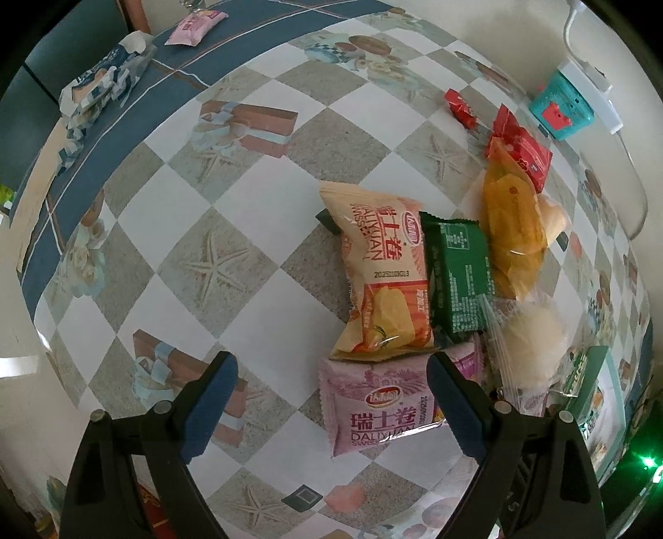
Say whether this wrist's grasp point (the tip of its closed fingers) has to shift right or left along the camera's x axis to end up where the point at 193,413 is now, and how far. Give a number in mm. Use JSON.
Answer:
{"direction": "left", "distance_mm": 44}

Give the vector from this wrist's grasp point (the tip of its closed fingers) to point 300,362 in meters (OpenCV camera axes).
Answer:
(-0.018, 0.012, 0.017)

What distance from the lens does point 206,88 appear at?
0.541ft

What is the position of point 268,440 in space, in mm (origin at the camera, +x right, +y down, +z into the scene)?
(-40, 99, 138)

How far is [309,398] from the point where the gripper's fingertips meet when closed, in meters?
0.04

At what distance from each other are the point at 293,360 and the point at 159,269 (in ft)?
0.36

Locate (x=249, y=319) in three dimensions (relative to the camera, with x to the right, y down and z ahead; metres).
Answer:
(-0.049, 0.021, 0.148)

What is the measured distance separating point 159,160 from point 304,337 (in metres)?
0.18

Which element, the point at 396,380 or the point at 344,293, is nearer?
the point at 396,380

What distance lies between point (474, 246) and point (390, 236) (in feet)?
0.21

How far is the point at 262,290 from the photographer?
5.93 inches

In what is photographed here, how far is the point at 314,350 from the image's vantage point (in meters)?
0.15

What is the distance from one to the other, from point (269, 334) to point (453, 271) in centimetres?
11.6

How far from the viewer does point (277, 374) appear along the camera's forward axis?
145 mm

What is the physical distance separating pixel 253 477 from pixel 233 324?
0.358 feet

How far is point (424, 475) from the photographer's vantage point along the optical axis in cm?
14.4

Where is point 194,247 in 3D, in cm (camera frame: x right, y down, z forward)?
(-8.9, -2.5, 14.9)

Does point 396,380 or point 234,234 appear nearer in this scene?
point 396,380

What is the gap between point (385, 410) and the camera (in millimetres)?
115

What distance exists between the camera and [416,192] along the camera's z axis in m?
0.17

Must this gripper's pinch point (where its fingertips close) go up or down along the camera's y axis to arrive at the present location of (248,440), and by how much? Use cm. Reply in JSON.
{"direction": "down", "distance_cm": 6.6}

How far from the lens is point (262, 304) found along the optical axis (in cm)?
15.0

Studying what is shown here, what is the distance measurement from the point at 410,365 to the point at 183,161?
0.21m

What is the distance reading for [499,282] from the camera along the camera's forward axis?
14.8cm

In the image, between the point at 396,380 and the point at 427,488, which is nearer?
the point at 396,380
